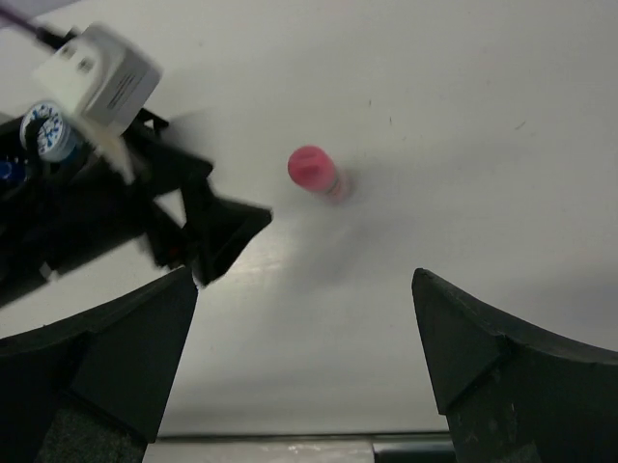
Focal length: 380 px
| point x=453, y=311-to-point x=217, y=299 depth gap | 408mm. |
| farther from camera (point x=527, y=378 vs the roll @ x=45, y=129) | The roll @ x=45, y=129. |
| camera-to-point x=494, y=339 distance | 80mm. |
